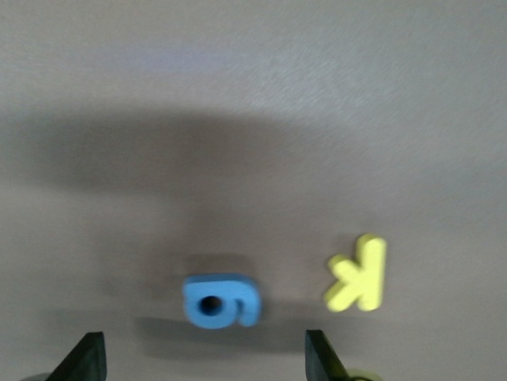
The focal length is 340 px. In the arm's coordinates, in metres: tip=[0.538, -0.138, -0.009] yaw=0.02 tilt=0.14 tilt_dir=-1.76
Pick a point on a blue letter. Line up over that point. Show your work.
Blue letter: at (219, 303)
Going straight down, the gripper lands at: (206, 335)
Error right in the image: about 0.006 m
Error up in the image: about 0.021 m
Image right, in the arm's axes = (cos(yaw), sin(yaw)) = (cos(0.02), sin(0.02)) = (1.000, 0.020)
Image up, in the arm's axes = (-sin(yaw), cos(yaw)) = (-0.020, 1.000)
Move = error right * image right + error up * image up = 0.006 * (1.000, 0.020) + 0.021 * (-0.020, 1.000) = (0.006, 0.021) m
New position = tip + move = (0.538, -0.138) + (0.006, 0.021) = (0.544, -0.117) m
Length of the move = sqrt(0.006^2 + 0.021^2) = 0.022 m
Lined up before moving (within 0.02 m)? 0.022 >= 0.02, so no
